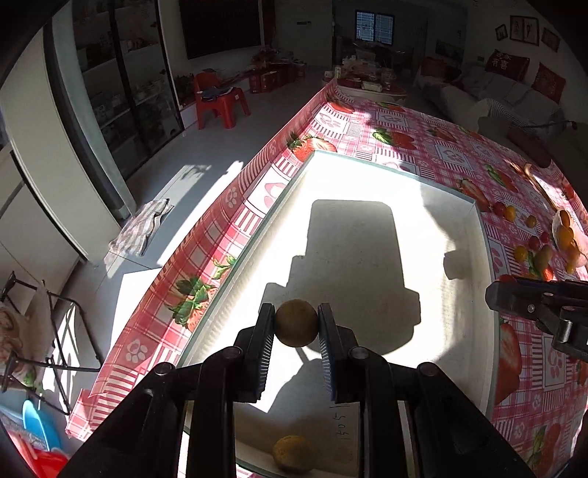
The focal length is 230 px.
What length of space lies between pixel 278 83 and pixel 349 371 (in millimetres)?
3507

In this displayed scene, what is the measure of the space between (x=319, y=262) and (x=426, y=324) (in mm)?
106

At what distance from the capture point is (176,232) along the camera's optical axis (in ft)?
3.285

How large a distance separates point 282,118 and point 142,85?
4.186 ft

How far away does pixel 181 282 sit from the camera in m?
0.154

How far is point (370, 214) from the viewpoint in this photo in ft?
0.743

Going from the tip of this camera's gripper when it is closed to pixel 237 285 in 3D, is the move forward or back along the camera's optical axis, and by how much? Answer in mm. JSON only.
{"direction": "forward", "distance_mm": 33}

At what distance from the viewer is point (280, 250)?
0.200 metres

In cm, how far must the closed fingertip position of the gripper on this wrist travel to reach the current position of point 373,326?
6.7

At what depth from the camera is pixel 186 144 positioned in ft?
5.145

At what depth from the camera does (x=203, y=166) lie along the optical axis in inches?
52.62

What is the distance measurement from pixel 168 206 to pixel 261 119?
4.052ft

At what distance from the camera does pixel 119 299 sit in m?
0.782

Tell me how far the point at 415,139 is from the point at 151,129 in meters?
1.814

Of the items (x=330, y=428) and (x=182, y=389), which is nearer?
(x=182, y=389)

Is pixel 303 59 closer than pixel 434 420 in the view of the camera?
No

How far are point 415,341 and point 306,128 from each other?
324mm

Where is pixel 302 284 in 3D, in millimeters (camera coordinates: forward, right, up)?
(180, 5, -26)

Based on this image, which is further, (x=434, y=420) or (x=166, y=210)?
(x=166, y=210)

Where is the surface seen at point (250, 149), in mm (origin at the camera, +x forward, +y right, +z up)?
(1448, -322, 711)

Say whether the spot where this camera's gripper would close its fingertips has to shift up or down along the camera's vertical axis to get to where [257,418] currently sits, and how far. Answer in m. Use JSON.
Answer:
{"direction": "down", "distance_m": 0.075}

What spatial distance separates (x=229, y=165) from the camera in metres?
1.327

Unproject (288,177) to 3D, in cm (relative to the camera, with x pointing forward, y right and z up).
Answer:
(26.0, -1.0, 8.8)

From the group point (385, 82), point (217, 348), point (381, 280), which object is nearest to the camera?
point (217, 348)

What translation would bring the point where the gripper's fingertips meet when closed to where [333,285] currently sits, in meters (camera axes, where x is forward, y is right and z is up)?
(0.048, 0.030, 0.008)

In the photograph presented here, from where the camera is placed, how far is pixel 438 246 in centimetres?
20.2

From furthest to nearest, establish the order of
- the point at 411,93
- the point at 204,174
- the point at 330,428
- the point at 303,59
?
the point at 303,59 → the point at 411,93 → the point at 204,174 → the point at 330,428
